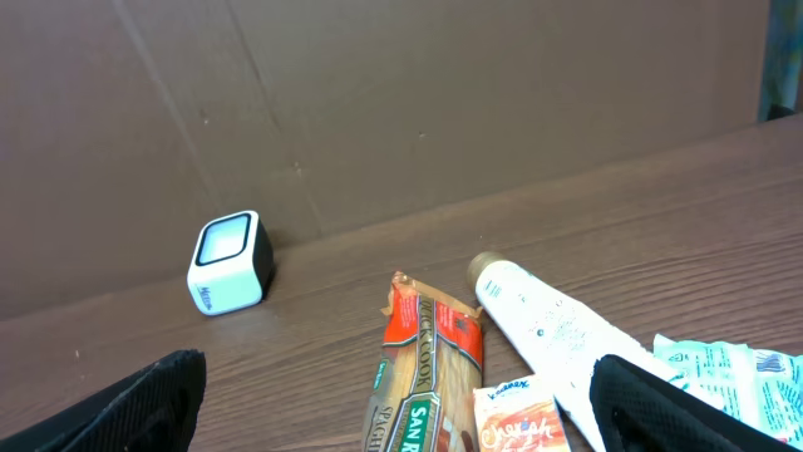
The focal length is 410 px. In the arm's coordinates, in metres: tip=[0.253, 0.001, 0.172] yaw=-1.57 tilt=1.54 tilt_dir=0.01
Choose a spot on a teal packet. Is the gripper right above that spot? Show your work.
Teal packet: at (754, 377)
Where the gripper would land: below the picture
Offset right in the picture ≈ 0.171 m
Offset up in the picture ≈ 0.108 m
Picture right, in the arm's axes = (cos(yaw), sin(yaw)) = (cos(-1.57), sin(-1.57)) = (0.001, -1.000)
Picture up, in the arm's axes = (-sin(yaw), cos(yaw)) = (1.000, 0.001)
Move = offset right × picture right + offset up × picture up = 0.171 × (0.001, -1.000) + 0.108 × (1.000, 0.001) = (0.108, -0.171) m
Goal = tip + move = (0.253, 0.001) + (0.108, -0.171) = (0.361, -0.170) m
Distance to move = √(0.108² + (-0.171)²) = 0.202 m
Lined up (within 0.02 m)? 0.202 ≥ 0.02, so no
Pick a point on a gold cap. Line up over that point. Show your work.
Gold cap: at (486, 258)
Where the gripper would land: below the picture
Offset right in the picture ≈ 0.043 m
Offset up in the picture ≈ 0.267 m
Picture right, in the arm's axes = (cos(yaw), sin(yaw)) = (cos(-1.57), sin(-1.57)) = (0.001, -1.000)
Picture up, in the arm's axes = (-sin(yaw), cos(yaw)) = (1.000, 0.001)
Move = offset right × picture right + offset up × picture up = 0.043 × (0.001, -1.000) + 0.267 × (1.000, 0.001) = (0.267, -0.043) m
Goal = tip + move = (0.253, 0.001) + (0.267, -0.043) = (0.520, -0.042) m
Distance to move = √(0.267² + (-0.043)²) = 0.270 m
Lined up before moving (within 0.02 m)? 0.270 ≥ 0.02, so no
